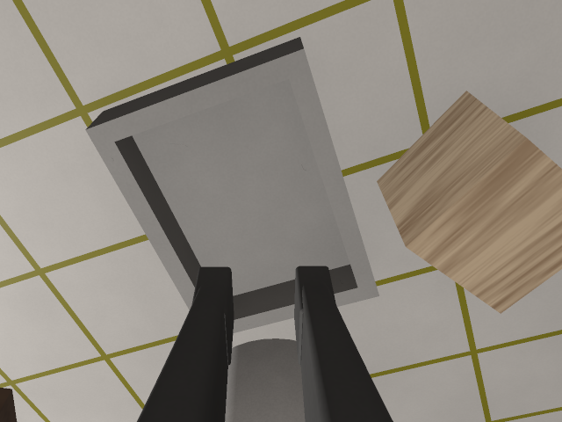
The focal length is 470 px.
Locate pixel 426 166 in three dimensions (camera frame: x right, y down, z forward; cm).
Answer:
(4.4, -1.4, 14.6)

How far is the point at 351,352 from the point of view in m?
0.07

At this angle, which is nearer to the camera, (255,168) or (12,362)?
(255,168)

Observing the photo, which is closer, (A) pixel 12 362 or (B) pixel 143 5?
(B) pixel 143 5

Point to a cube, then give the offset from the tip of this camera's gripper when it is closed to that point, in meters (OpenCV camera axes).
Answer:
[490,206], offset (0.058, -0.020, 0.020)

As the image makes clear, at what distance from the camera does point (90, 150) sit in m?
0.16

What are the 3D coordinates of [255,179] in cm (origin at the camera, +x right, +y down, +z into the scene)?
(-0.9, -1.1, 16.1)

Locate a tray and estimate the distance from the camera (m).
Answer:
(240,182), 0.162 m

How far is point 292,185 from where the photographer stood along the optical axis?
0.16 metres

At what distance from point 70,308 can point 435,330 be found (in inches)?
6.08

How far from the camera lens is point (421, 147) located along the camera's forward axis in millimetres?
154

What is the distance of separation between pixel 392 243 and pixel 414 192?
0.134ft

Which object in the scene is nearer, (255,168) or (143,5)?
(143,5)

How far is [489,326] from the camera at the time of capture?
0.20 m

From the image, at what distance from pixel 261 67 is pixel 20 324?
0.16 m

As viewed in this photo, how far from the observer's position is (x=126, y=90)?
147 mm

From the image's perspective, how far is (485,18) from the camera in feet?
0.46

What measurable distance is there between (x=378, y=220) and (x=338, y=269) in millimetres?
24

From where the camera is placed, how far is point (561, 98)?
153 mm
